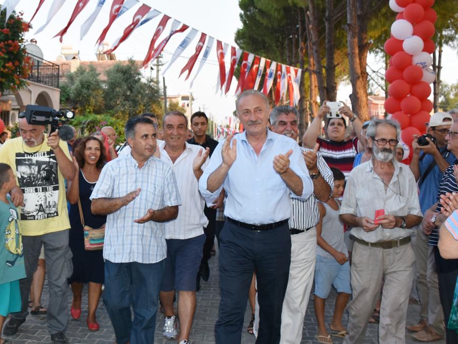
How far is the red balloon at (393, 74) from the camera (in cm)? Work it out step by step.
Opposite edges: (384, 74), (402, 74)
Real span ~ 32.7 cm
Span in pixels = 402 - 384 = 18 px
Focal length ~ 510 px
Depth = focal length * real span / span in pixels = 510 * 32.7 / 18 = 926.5 cm
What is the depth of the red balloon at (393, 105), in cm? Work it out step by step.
Opposite edges: (391, 96), (391, 113)
Real span ~ 31.1 cm
Span in pixels = 113 - 96 = 17 px
Depth = focal length * real span / span in pixels = 510 * 31.1 / 17 = 933.0 cm
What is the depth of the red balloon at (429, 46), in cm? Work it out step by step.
Opposite edges: (430, 38), (430, 54)
Real span ~ 28.2 cm
Span in pixels = 54 - 38 = 16 px
Depth = focal length * real span / span in pixels = 510 * 28.2 / 16 = 898.9 cm
